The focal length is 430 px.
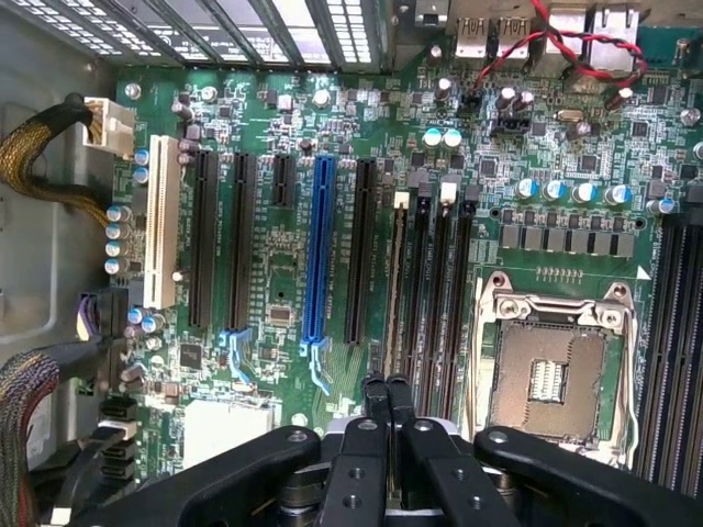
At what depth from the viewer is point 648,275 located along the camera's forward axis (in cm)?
20.2

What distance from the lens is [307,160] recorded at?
0.713ft

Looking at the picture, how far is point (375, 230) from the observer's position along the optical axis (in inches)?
8.46

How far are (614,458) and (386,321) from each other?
129 mm

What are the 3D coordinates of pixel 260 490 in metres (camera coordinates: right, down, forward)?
(-0.019, 0.047, 0.092)

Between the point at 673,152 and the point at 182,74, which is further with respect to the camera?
the point at 182,74

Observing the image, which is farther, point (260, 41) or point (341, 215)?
point (341, 215)

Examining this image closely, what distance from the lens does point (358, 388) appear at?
222 millimetres

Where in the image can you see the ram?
[394, 284]

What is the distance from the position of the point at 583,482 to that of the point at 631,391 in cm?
14.6

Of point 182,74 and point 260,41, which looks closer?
point 260,41

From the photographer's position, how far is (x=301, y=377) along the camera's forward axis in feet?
0.74

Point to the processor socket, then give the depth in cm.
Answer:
(549, 372), 20.9 cm

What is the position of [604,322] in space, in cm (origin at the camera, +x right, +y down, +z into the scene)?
(11.8, 2.5, 20.0)

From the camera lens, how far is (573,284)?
206mm

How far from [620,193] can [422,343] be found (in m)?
0.11

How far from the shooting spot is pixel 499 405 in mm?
212

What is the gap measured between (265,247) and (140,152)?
0.261 feet

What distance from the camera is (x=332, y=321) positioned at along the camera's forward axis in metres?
0.22
